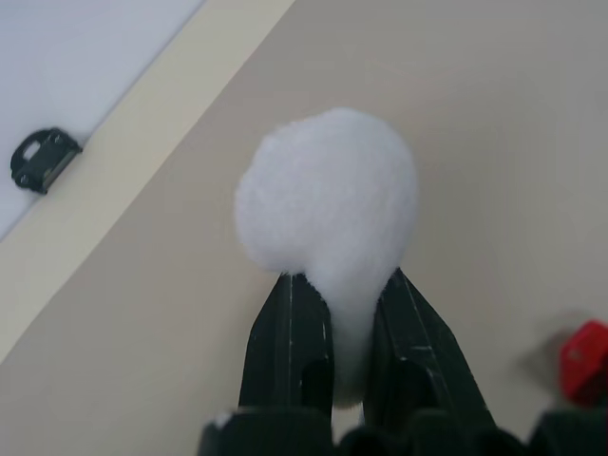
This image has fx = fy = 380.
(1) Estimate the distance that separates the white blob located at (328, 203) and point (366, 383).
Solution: Roughly 3.4 cm in a straight line.
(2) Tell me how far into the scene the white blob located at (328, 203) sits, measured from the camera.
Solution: Approximately 6.9 cm.
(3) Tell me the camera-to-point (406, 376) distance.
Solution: Looks like 6.2 cm.
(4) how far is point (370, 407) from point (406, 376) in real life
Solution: 1.1 cm or so.
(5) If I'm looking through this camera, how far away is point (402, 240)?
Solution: That's 7.1 cm.
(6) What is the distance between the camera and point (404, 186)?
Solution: 7.0 cm or so.
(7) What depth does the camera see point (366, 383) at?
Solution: I'd say 7.0 cm.
